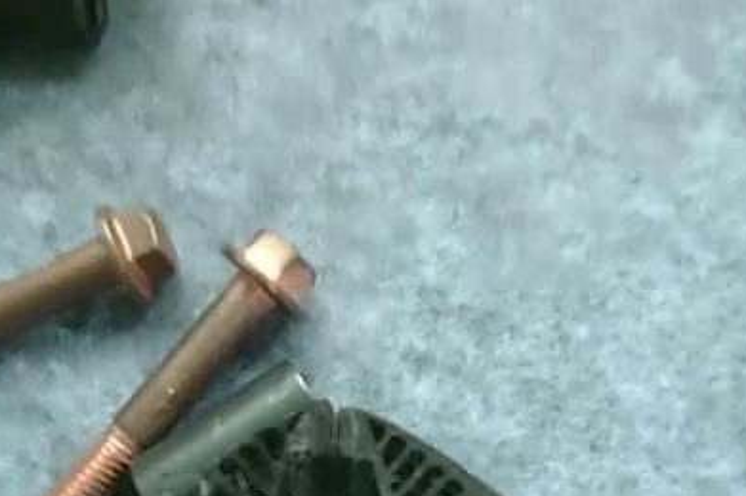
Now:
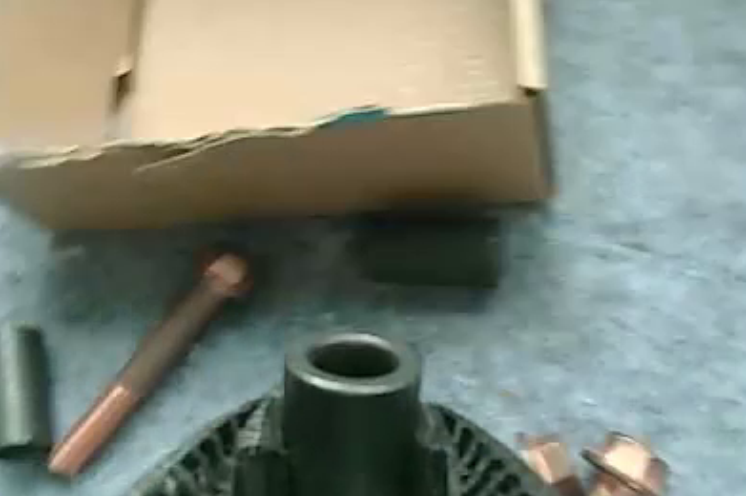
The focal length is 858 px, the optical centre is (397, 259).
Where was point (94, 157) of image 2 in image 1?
out of view
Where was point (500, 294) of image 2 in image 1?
[98, 57]
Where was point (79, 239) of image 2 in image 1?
out of view
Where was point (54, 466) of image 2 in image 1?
out of view
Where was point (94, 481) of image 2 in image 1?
out of view
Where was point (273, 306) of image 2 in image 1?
out of view
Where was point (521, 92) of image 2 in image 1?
out of view
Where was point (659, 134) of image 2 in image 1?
out of view
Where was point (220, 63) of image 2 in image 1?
out of view
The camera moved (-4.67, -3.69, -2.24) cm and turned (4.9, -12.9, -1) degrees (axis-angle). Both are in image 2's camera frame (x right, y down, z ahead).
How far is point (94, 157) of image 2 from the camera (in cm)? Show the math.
Same point in image 1: out of view, so can't triangulate
Depth by eye ≈ 20.5 cm
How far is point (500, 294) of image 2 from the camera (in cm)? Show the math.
Same point in image 1: (98, 57)
Lens distortion: small
Corrected for the turn = (98, 57) rotated by (-4.9, 12.9, 1) degrees = (308, 138)
Disparity in x = 308 − 500 = -192 px
Pixels from centre = 308 − 397 = -89 px
Depth = (focal length × move right − pixels from centre × move ahead) ÷ disparity = (858 × (-4.67) − (-89) × (-2.24)) ÷ (-192) = (-4006.86 − 199.36) ÷ (-192) = -4206.22 ÷ (-192) = 21.9 cm
